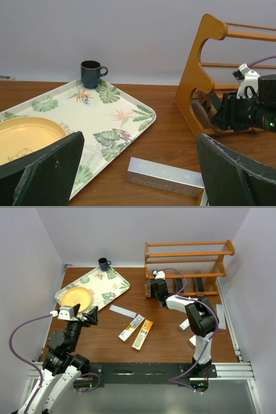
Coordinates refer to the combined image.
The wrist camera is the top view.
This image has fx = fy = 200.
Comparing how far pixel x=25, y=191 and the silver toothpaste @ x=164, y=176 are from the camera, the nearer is pixel x=25, y=191.
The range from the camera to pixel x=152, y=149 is 526 millimetres.
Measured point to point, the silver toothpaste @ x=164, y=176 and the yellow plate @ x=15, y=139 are 356 millimetres apart.
